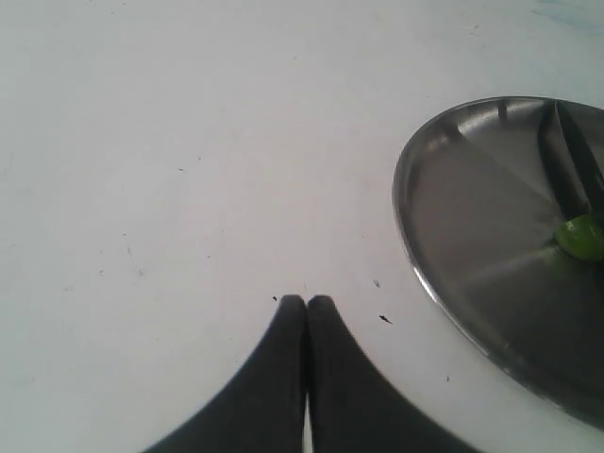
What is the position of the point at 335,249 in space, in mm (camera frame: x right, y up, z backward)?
(19, -25, -260)

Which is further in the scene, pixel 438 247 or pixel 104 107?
pixel 104 107

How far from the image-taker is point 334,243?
10.33 inches

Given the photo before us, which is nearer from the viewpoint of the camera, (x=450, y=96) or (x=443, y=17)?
(x=450, y=96)

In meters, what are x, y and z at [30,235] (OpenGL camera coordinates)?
(-0.142, -0.016, -0.247)

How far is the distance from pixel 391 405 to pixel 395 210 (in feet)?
0.717

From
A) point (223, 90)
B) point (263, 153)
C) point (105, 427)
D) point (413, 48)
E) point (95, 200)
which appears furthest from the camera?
point (413, 48)

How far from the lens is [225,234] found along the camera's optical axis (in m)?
0.259

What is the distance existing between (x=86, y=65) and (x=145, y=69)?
44 millimetres

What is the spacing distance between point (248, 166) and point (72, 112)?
13.0 centimetres

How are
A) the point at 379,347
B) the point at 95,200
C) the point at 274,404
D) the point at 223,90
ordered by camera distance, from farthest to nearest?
the point at 223,90 > the point at 95,200 > the point at 379,347 > the point at 274,404

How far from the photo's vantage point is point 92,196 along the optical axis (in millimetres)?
269

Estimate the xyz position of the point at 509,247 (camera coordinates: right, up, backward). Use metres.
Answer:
(0.123, -0.025, -0.277)

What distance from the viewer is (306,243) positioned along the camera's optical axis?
0.261 metres

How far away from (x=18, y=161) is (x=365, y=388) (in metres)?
0.281

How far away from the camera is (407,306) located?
0.787ft

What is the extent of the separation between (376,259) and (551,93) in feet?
0.784

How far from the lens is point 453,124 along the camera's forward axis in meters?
0.343

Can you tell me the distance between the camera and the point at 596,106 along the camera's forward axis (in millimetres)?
377

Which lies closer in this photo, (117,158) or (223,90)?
(117,158)

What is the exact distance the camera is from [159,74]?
14.22 inches

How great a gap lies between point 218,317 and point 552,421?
6.22 inches

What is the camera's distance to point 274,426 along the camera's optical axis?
6.4 centimetres
